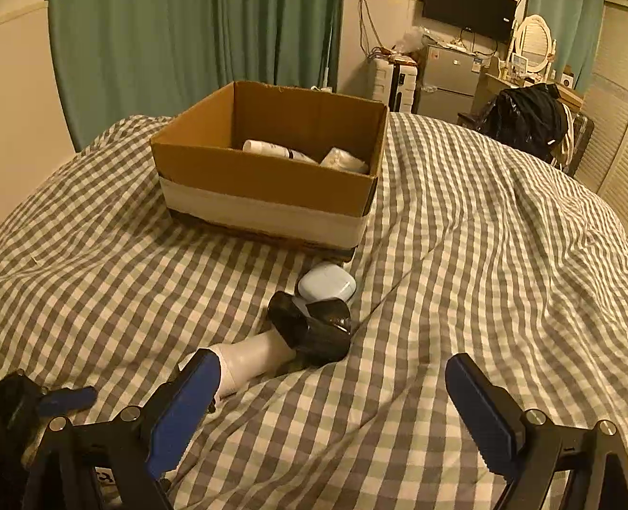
**How big is the depth gap between the white packet near <344, 159> and the pale blue case near <327, 283>? (in cm)**
5.0 centimeters, approximately.

**Is the point at <243, 239> less than 16 centimeters out from the lens? (yes/no)**
no

**What's the 3D distance the pale blue case near <327, 283> to the white bottle near <251, 354>? (in cm)**
Roughly 10.0 centimeters.

**So how far is the bed cover near <502, 261> from the cardboard box near <263, 180>? (in cm)**
Looks like 28.4 centimeters.

**From where this photo was taken, how far away is the point at <429, 446>? (in cm)**
It's roughly 13.0 centimeters from the lens.

**What's the range from the camera to the bed cover near <502, 261>? (in cm)**
Roughly 30.3 centimeters.

**The point at <422, 43> is how far from the camera? (in cm)**
Close to 150.0 centimeters.

**Between the cardboard box near <263, 180> and the white tube near <265, 146>, how much farther out is the latter? (in cm)**
I'd say 10.7 centimeters.

